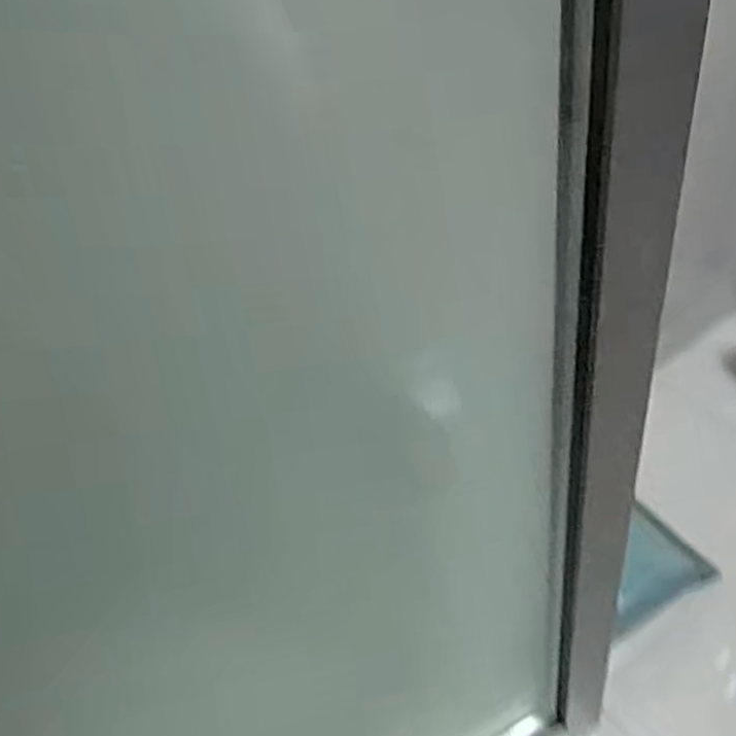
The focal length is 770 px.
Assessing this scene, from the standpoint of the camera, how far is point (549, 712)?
627mm

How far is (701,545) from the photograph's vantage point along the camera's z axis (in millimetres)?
958

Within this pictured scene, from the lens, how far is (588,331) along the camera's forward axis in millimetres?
346

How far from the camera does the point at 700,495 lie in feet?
3.195
